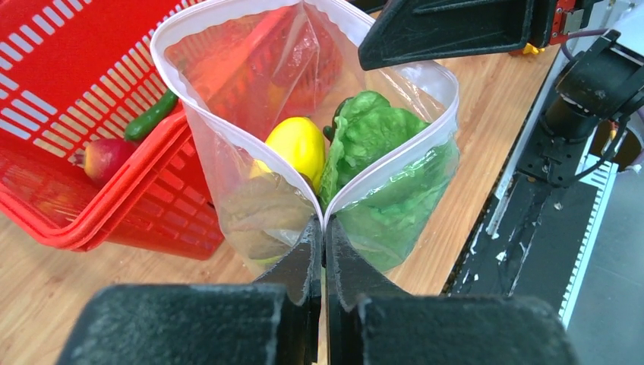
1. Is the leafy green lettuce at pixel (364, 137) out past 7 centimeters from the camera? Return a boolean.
True
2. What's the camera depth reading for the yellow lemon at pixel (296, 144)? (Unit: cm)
About 23.3 centimeters
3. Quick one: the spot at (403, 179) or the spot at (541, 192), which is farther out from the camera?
The spot at (541, 192)
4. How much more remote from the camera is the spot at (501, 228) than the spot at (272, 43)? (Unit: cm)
About 22.1 centimeters
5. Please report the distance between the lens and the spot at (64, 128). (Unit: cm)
About 45.4 centimeters
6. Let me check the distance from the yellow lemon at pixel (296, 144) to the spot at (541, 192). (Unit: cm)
About 37.9 centimeters
